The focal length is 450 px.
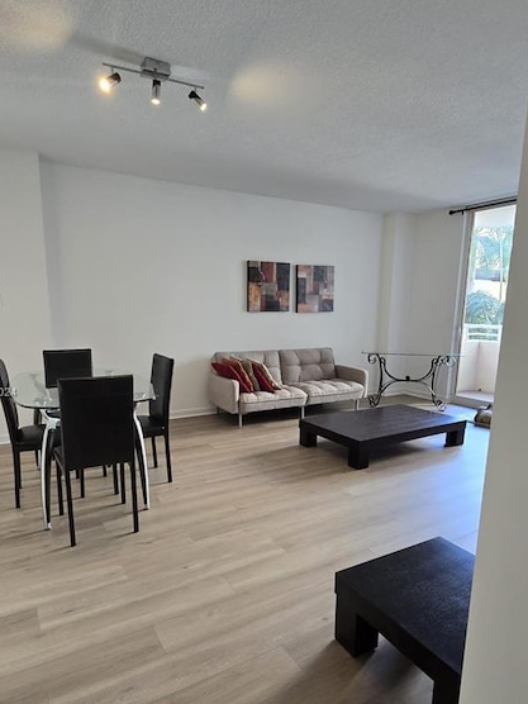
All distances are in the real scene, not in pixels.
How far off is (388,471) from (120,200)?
12.7ft

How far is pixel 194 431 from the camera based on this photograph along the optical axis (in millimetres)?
4903

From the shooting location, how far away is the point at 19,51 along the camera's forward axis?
2.56 metres

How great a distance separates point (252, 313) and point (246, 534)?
3619 mm

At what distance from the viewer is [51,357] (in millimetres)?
3621

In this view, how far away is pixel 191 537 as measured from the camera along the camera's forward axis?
2.60 m

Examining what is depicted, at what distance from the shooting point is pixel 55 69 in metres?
2.74

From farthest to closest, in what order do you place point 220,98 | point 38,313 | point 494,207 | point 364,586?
point 494,207 → point 38,313 → point 220,98 → point 364,586

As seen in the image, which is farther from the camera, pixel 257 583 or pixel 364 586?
pixel 257 583

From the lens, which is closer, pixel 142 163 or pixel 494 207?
pixel 142 163

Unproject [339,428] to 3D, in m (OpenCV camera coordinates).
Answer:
(0.71, 0.74, 4.14)

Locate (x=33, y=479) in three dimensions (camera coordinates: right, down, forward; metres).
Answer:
(-1.82, 1.02, 3.41)

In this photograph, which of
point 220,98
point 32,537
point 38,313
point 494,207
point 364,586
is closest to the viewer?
point 364,586

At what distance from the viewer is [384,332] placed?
7.11 metres

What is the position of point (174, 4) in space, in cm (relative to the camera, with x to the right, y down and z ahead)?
(-41, -156, 219)

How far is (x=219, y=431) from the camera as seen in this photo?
16.1 ft

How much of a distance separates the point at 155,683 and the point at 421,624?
39.5 inches

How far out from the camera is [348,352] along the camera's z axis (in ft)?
22.8

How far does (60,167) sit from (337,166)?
9.00 ft

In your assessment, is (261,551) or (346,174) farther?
(346,174)

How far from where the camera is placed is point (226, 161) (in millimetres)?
4427

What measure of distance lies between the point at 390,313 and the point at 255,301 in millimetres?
2382

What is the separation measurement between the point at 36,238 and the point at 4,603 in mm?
3331
